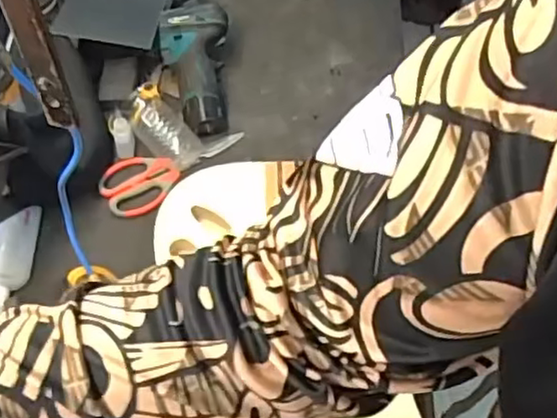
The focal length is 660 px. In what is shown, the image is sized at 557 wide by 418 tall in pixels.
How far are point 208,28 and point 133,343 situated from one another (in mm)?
635

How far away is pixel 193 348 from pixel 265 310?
44 mm

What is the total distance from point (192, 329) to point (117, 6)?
0.744m

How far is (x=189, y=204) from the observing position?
798 mm

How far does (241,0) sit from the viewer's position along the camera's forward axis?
1.030 meters

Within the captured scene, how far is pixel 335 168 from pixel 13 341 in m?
0.195

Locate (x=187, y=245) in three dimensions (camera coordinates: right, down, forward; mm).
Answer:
(-111, 44, 780)

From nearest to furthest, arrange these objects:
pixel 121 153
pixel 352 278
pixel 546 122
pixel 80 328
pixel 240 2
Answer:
pixel 546 122 → pixel 352 278 → pixel 80 328 → pixel 121 153 → pixel 240 2

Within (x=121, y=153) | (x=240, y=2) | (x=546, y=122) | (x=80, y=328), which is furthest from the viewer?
(x=240, y=2)

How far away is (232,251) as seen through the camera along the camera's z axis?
0.374 meters

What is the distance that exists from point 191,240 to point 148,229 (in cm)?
6.5

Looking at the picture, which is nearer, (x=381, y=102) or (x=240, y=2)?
(x=381, y=102)

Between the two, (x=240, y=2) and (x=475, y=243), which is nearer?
(x=475, y=243)

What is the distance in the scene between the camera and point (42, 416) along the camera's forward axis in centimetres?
34.3

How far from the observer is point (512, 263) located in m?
0.257

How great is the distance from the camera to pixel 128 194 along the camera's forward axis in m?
0.829

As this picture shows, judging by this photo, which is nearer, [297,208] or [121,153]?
[297,208]

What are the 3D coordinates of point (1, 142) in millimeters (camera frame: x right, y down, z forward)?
(-291, -70, 651)

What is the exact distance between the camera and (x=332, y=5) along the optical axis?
1024 millimetres

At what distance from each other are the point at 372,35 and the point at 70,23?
451 millimetres

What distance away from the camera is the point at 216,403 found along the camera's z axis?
1.164ft

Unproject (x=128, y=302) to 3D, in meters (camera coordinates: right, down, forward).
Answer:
(-0.085, 0.052, 0.359)

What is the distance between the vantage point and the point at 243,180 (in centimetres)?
81.7
